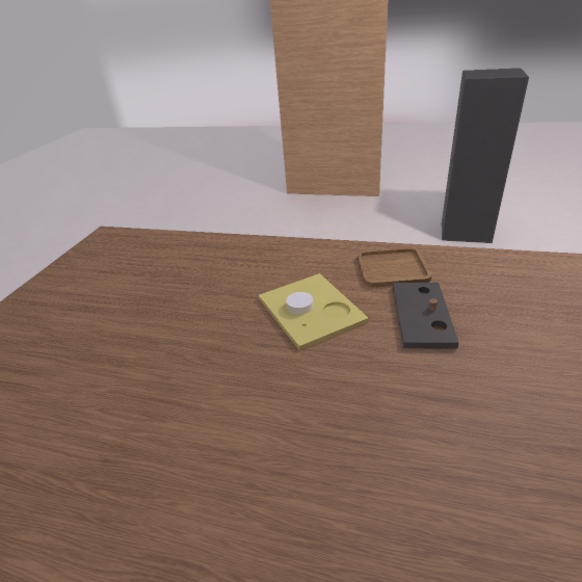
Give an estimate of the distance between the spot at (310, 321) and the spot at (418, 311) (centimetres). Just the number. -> 18.8
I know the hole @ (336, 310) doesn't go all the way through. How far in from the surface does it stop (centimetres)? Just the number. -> 0.6
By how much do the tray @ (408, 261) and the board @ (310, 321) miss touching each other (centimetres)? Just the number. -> 6.2
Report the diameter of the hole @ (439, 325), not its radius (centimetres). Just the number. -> 2.5
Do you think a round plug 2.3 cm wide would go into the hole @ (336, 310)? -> yes
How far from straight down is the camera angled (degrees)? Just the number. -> 55
